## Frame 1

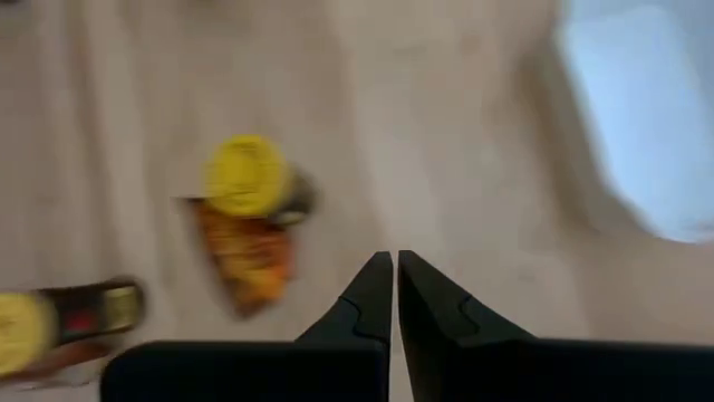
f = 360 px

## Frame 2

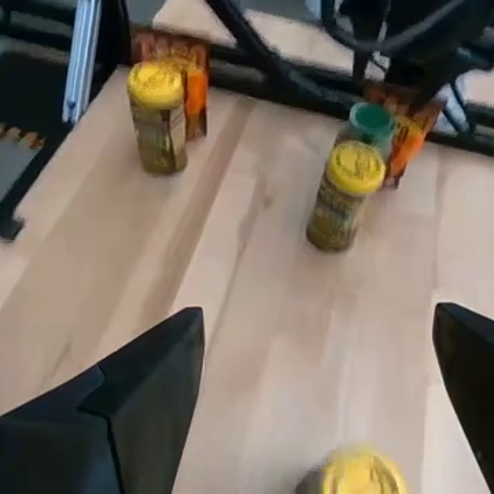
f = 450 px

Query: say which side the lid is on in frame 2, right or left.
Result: Right
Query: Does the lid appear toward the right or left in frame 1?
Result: Left
